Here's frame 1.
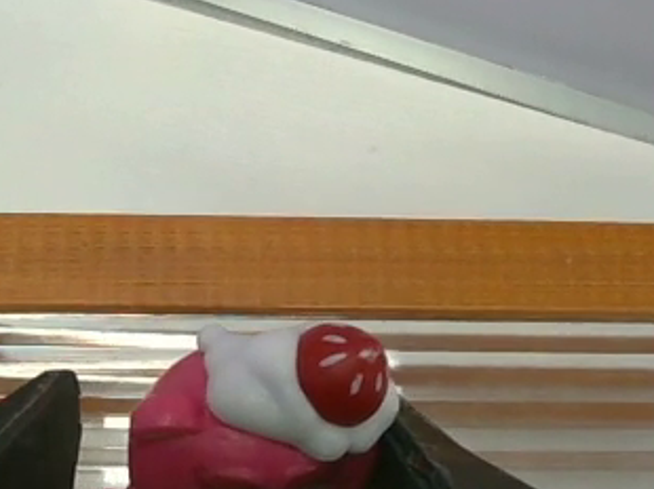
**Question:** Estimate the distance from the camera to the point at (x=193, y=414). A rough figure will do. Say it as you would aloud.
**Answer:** eleven centimetres

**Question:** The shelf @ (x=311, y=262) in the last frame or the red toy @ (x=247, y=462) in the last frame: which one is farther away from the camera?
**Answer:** the shelf

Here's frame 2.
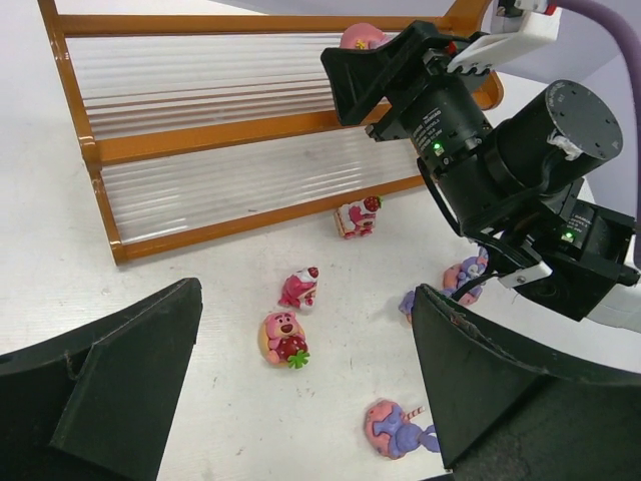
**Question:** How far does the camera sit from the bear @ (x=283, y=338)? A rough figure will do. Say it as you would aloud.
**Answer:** forty-three centimetres

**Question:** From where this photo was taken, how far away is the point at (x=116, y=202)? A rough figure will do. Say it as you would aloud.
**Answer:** forty-five centimetres

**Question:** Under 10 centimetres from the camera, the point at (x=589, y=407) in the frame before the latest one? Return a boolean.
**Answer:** false

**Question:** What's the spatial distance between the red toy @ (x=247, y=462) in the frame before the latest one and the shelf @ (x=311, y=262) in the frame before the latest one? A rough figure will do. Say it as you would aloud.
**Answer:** six centimetres

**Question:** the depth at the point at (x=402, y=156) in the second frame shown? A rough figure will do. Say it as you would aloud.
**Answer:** sixty-four centimetres

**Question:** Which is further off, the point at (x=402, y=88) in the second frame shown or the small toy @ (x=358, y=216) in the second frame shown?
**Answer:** the small toy @ (x=358, y=216) in the second frame shown

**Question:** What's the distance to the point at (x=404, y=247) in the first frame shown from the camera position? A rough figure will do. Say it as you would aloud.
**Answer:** seventeen centimetres

